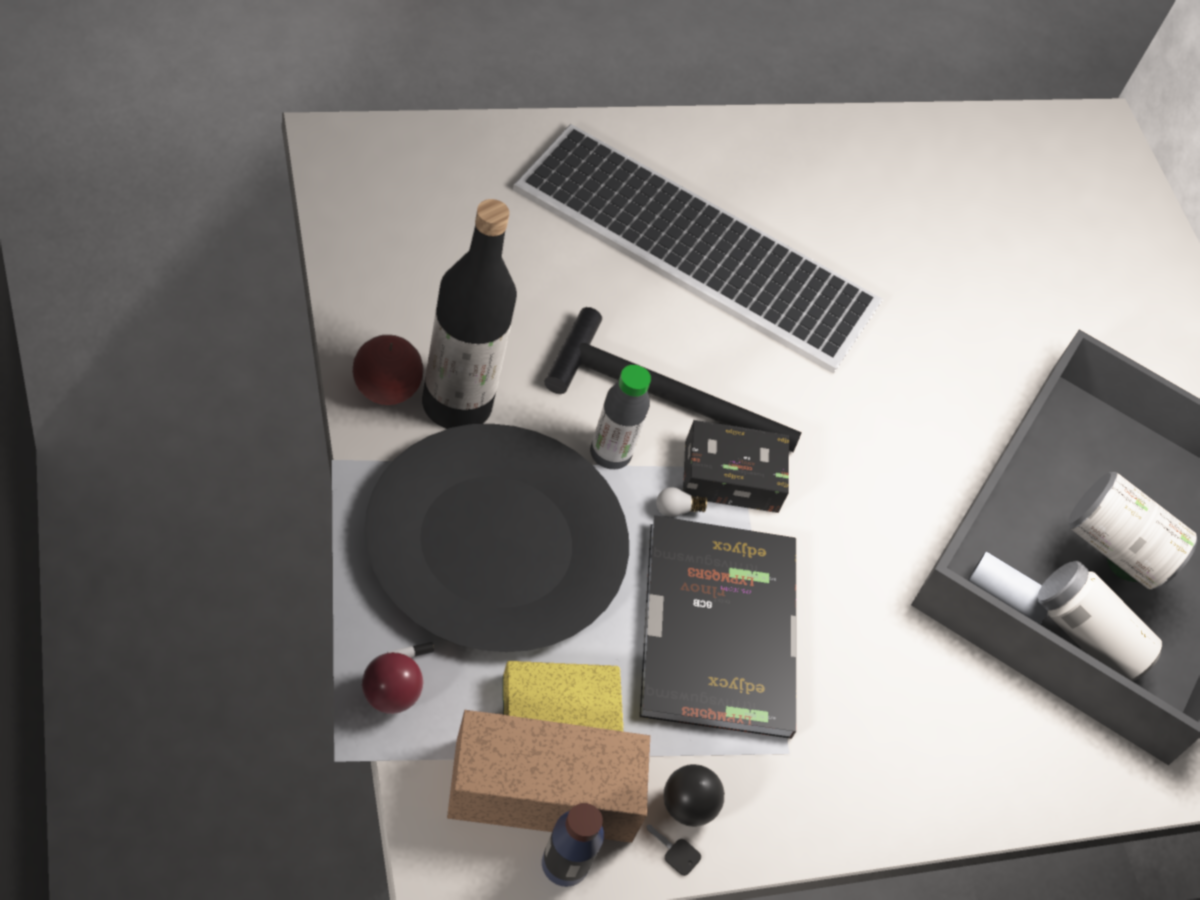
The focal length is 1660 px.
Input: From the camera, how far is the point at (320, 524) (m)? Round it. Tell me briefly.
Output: 2.4 m from the camera.
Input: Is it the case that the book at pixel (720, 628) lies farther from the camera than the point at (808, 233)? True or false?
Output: false
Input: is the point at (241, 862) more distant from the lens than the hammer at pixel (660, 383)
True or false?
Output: true
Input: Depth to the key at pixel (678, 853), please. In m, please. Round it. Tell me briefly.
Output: Estimated at 1.5 m.
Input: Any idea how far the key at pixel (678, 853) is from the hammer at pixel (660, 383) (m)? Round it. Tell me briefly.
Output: 0.5 m
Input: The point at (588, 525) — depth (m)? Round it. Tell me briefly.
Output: 1.7 m or so.
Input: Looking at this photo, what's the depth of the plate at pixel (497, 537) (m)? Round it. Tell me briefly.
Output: 1.7 m from the camera.
